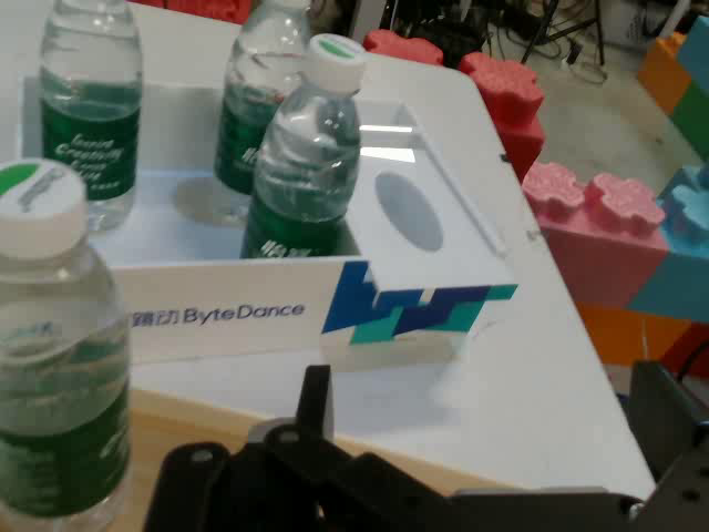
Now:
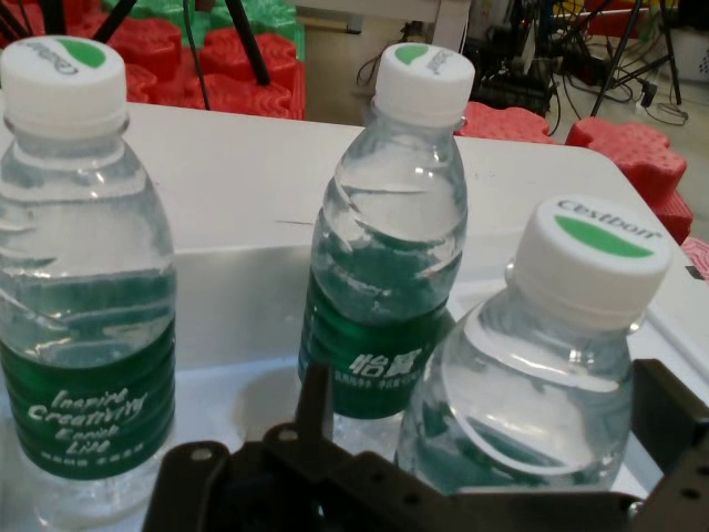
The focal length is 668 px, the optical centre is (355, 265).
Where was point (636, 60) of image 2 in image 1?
[568, 19]
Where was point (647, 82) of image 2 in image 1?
[575, 41]
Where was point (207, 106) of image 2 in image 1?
[165, 7]
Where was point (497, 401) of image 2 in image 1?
[293, 131]
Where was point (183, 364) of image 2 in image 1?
[140, 164]
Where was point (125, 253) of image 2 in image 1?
[118, 58]
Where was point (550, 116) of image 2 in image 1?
hidden
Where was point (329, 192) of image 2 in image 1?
[234, 46]
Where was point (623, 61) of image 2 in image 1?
[556, 19]
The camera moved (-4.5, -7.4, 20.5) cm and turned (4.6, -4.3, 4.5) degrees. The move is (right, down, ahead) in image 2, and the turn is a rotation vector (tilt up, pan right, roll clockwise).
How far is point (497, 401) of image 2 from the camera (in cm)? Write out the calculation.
In image 1: (293, 131)
Lens distortion: small
Corrected for the turn = (293, 131) rotated by (-4.6, 4.3, -4.5) degrees = (336, 190)
Parallax in y = 190 − 401 = -211 px
Pixels from centre = 190 − 265 = -75 px
Depth = (focal length × move down − pixels from centre × move ahead) ÷ parallax = (668 × (-7.4) − (-75) × 20.5) ÷ (-211) = (-4943.2 − (-1537.5)) ÷ (-211) = -3405.7 ÷ (-211) = 16.1 cm
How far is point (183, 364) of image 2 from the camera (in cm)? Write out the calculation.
In image 1: (140, 164)
Lens distortion: small
Corrected for the turn = (140, 164) rotated by (-4.6, 4.3, -4.5) degrees = (191, 235)
Parallax in y = 235 − 364 = -129 px
Pixels from centre = 235 − 265 = -30 px
Depth = (focal length × move down − pixels from centre × move ahead) ÷ parallax = (668 × (-7.4) − (-30) × 20.5) ÷ (-129) = (-4943.2 − (-615)) ÷ (-129) = -4328.2 ÷ (-129) = 33.6 cm
